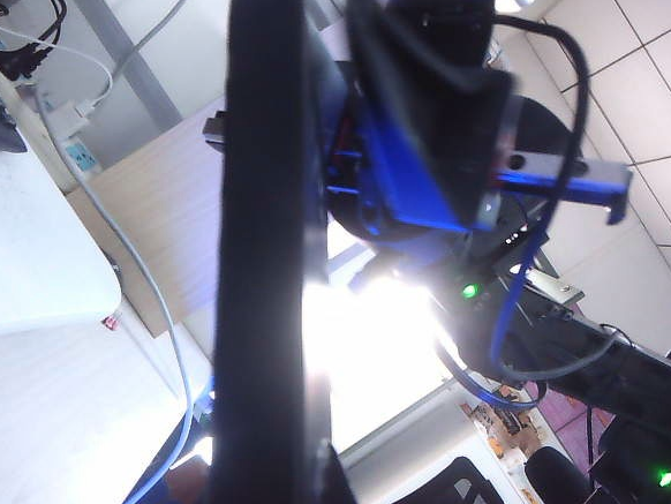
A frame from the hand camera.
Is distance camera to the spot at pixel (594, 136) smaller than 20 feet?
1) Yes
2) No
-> 1)
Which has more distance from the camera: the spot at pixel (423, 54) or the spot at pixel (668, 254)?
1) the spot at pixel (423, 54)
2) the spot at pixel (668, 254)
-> 2)
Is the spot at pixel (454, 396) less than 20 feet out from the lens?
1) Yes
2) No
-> 1)
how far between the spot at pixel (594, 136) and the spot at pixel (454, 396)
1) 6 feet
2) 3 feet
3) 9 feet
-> 1)
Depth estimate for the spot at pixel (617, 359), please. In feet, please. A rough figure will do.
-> 1 foot
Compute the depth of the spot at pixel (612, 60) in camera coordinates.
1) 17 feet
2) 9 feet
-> 2)
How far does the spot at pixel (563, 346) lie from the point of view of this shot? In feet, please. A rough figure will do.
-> 1 foot
